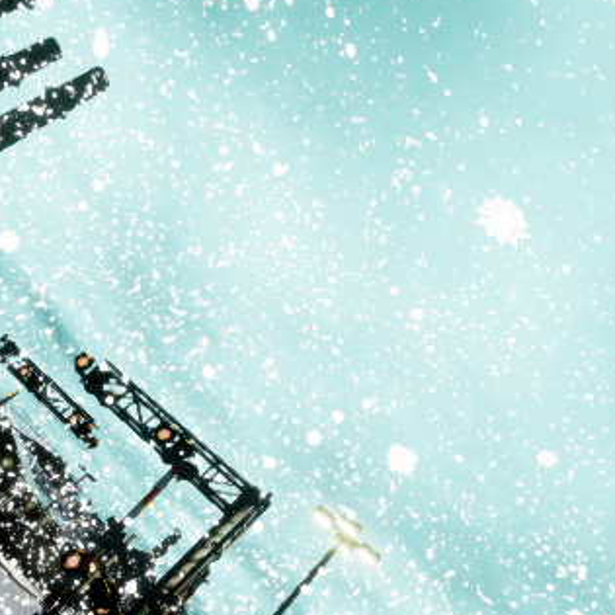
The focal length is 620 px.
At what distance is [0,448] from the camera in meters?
56.2

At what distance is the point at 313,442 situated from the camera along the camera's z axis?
251 inches

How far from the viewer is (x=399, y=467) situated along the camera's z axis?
2828 mm

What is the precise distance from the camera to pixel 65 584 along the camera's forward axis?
15.7 m

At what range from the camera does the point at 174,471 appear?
1805 cm

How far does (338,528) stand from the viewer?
62.3 ft

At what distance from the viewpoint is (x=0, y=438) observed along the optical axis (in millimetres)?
55119

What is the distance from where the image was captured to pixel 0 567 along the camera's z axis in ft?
146

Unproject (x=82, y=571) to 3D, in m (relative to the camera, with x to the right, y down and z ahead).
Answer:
(-6.23, 7.32, 15.94)

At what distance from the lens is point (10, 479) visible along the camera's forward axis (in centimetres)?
5985
